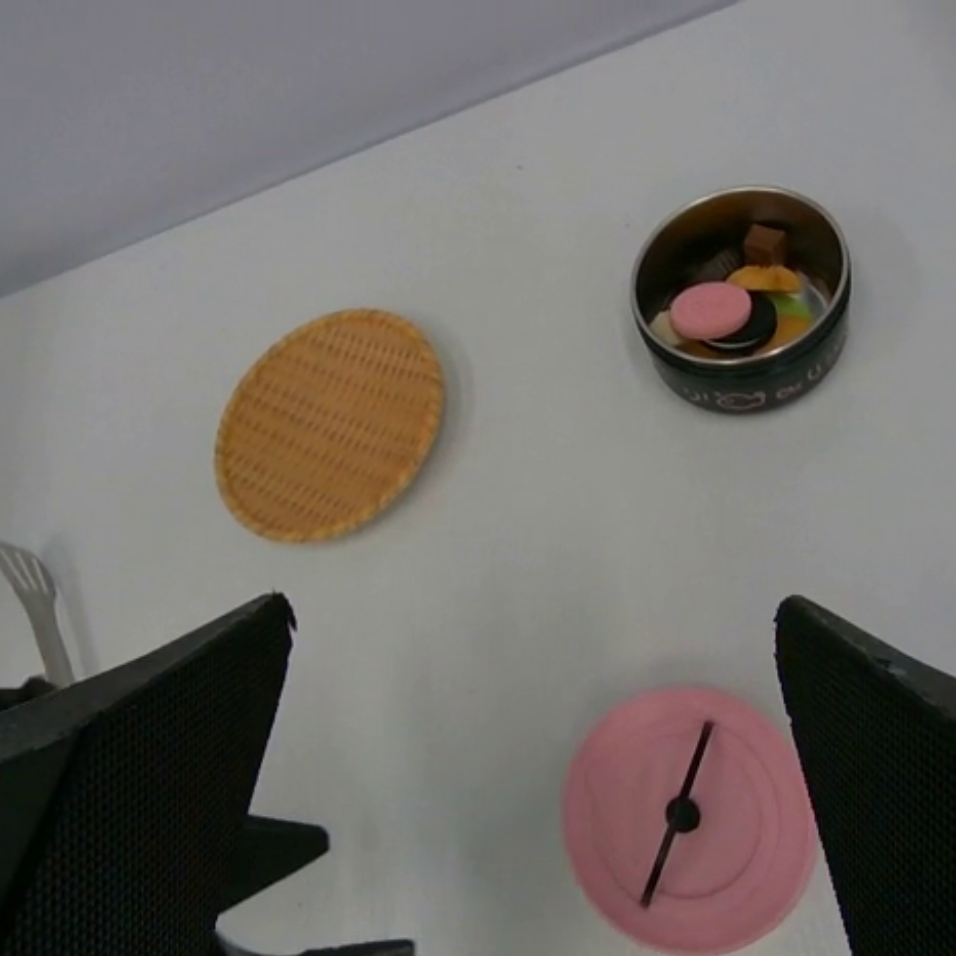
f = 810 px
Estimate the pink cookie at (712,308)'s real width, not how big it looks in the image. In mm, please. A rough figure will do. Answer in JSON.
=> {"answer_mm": 43}
